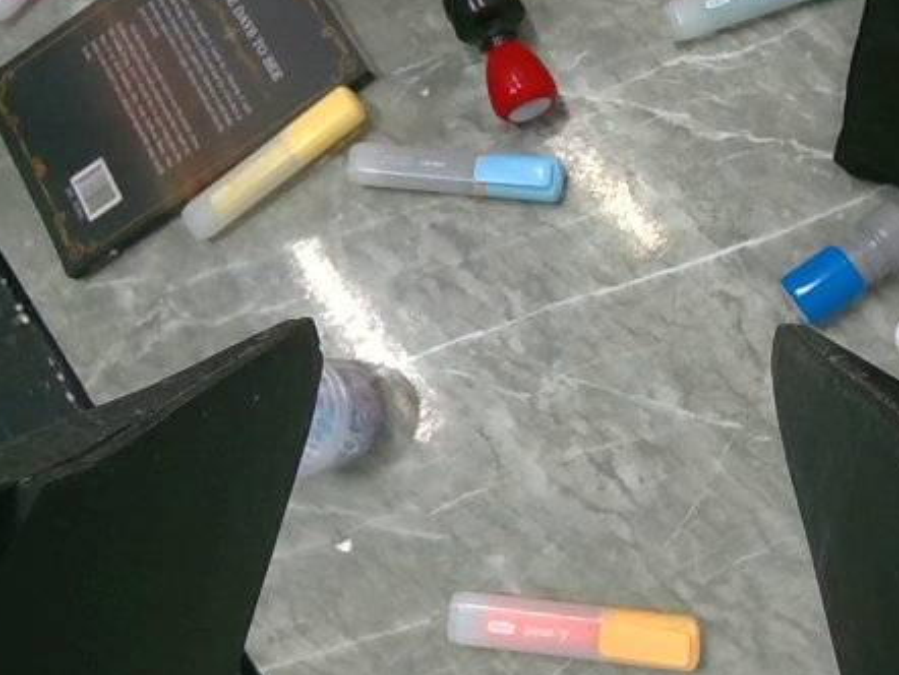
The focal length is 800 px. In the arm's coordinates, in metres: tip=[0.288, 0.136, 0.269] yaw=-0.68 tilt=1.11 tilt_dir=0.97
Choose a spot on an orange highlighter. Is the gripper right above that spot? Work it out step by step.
Orange highlighter: at (631, 637)
Going straight down, the gripper lands at: (642, 396)
Gap right in the picture ≈ -0.005 m
Gap up in the picture ≈ -0.108 m
Picture right, in the arm's axes = (cos(yaw), sin(yaw)) = (cos(-0.68), sin(-0.68)) = (0.778, -0.629)
Picture up, in the arm's axes = (-sin(yaw), cos(yaw)) = (0.629, 0.778)
Move = gap right × picture right + gap up × picture up = -0.005 × (0.778, -0.629) + (-0.108) × (0.629, 0.778) = (-0.072, -0.081) m
New position = tip + move = (0.288, 0.136) + (-0.072, -0.081) = (0.216, 0.055) m
Length of the move = √((-0.072)² + (-0.081)²) = 0.108 m
Lined up (within 0.02 m)? 0.108 ≥ 0.02, so no
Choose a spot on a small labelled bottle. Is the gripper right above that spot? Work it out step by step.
Small labelled bottle: at (885, 247)
Going straight down, the gripper lands at: (642, 396)
Gap right in the picture ≈ 0.116 m
Gap up in the picture ≈ 0.067 m
Picture right, in the arm's axes = (cos(yaw), sin(yaw)) = (cos(-0.68), sin(-0.68)) = (0.778, -0.629)
Picture up, in the arm's axes = (-sin(yaw), cos(yaw)) = (0.629, 0.778)
Move = gap right × picture right + gap up × picture up = 0.116 × (0.778, -0.629) + 0.067 × (0.629, 0.778) = (0.132, -0.021) m
New position = tip + move = (0.288, 0.136) + (0.132, -0.021) = (0.420, 0.115) m
Length of the move = √(0.132² + (-0.021)²) = 0.134 m
Lined up (within 0.02 m)? 0.134 ≥ 0.02, so no
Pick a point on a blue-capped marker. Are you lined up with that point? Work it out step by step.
Blue-capped marker: at (383, 165)
Going straight down, the gripper lands at: (642, 396)
Gap right in the picture ≈ -0.135 m
Gap up in the picture ≈ 0.122 m
Picture right, in the arm's axes = (cos(yaw), sin(yaw)) = (cos(-0.68), sin(-0.68)) = (0.778, -0.629)
Picture up, in the arm's axes = (-sin(yaw), cos(yaw)) = (0.629, 0.778)
Move = gap right × picture right + gap up × picture up = -0.135 × (0.778, -0.629) + 0.122 × (0.629, 0.778) = (-0.028, 0.180) m
New position = tip + move = (0.288, 0.136) + (-0.028, 0.180) = (0.260, 0.316) m
Length of the move = √((-0.028)² + 0.180²) = 0.182 m
Lined up (within 0.02 m)? 0.182 ≥ 0.02, so no
